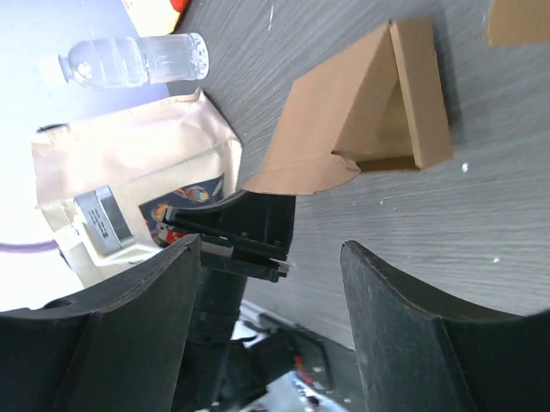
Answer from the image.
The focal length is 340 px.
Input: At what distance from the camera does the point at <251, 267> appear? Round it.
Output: About 25 cm from the camera.
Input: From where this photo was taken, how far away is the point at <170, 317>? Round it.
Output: About 11 cm from the camera.
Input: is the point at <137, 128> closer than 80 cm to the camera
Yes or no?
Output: Yes
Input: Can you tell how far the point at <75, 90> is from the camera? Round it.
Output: 67 cm from the camera.
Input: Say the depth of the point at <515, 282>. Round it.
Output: Depth: 21 cm.
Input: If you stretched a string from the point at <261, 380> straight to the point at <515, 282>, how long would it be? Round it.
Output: approx 37 cm
